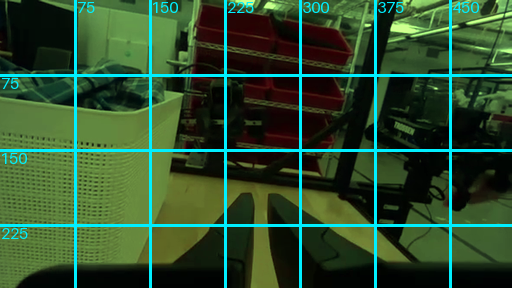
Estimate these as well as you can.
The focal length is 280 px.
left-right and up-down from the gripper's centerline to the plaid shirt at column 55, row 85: left 6.9 inches / up 1.3 inches
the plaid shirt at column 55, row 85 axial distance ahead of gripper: 6.2 inches
